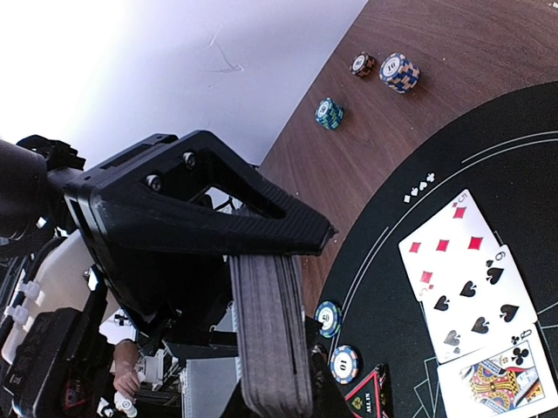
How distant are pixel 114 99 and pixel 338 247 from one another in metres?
0.57

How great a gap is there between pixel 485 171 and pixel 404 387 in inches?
7.62

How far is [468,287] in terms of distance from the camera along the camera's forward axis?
18.8 centimetres

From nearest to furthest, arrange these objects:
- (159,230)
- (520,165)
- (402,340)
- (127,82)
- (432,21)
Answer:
(159,230), (520,165), (402,340), (432,21), (127,82)

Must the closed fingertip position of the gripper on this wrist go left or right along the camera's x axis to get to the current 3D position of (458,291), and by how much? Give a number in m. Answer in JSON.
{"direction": "right", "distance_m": 0.133}

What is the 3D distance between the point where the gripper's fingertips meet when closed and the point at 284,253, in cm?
3.9

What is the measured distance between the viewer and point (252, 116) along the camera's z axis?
25.08 inches

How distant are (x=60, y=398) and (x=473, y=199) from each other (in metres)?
0.28

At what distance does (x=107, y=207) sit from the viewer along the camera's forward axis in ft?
0.29

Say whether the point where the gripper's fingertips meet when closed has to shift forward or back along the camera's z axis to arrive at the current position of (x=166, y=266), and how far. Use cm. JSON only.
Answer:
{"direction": "forward", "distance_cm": 4.2}

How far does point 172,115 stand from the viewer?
0.62m

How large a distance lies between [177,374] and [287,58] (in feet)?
3.12

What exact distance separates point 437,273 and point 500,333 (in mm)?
75

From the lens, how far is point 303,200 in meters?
0.45

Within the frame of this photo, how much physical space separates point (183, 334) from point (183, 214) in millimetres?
71

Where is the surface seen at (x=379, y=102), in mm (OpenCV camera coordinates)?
(124, -134, 352)

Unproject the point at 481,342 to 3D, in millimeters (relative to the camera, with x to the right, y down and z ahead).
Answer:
(142, 97, 163)

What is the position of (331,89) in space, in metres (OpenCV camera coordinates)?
(0.083, -0.200, 0.475)

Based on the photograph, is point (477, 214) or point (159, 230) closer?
point (159, 230)

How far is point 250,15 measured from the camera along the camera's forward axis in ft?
1.57

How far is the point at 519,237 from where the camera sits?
0.535 feet

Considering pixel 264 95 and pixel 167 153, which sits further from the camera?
pixel 264 95

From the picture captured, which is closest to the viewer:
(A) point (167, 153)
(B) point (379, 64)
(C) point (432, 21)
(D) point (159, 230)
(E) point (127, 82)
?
(D) point (159, 230)

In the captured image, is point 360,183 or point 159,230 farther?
point 360,183

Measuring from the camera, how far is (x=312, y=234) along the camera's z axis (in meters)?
0.10

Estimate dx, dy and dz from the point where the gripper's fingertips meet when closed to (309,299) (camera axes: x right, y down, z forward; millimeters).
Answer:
(31, 65, 276)

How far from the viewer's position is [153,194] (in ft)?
0.32
